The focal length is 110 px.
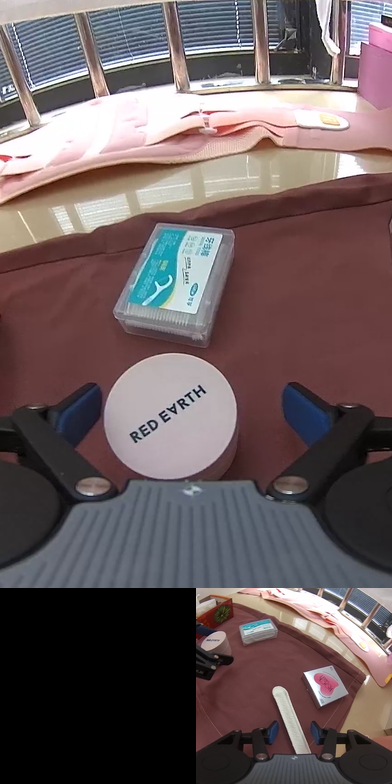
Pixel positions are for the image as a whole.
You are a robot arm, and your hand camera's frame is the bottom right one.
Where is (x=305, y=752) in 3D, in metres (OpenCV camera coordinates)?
(0.015, 0.090, 0.134)

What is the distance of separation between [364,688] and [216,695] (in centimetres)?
30.7

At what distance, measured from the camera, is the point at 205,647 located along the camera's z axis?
0.487 feet

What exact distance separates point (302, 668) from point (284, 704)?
84 mm

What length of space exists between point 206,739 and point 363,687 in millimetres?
337

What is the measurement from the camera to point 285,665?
0.210 m

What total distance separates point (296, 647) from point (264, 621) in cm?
10.3

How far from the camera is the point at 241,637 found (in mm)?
227

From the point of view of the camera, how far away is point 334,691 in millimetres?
188

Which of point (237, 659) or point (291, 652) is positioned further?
point (291, 652)

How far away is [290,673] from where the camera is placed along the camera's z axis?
0.205 m

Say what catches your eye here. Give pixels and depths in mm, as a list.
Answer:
- white sleeve [289, 717]: 158 mm

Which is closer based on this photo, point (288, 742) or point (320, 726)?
point (288, 742)

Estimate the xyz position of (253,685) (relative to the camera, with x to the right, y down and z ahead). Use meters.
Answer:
(-0.069, -0.002, 0.182)

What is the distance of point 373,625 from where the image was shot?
0.385 metres

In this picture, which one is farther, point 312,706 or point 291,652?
point 291,652

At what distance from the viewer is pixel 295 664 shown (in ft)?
0.707

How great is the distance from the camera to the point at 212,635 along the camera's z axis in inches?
6.41
